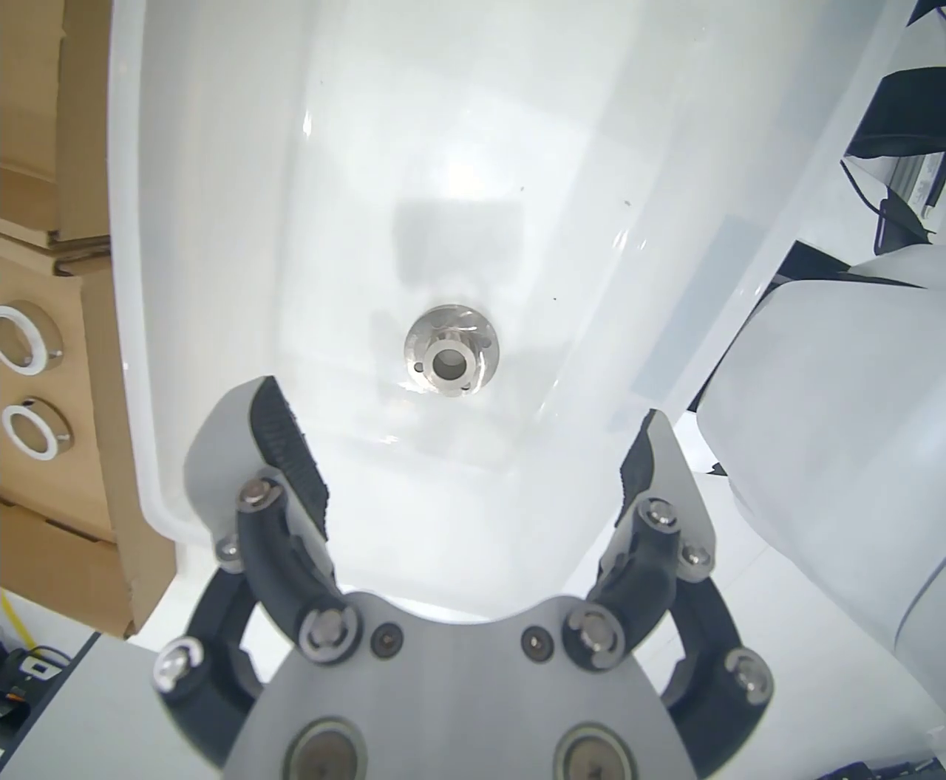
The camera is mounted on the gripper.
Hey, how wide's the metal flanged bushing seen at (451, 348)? 5.5 cm
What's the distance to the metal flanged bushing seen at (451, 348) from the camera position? 18.9 cm
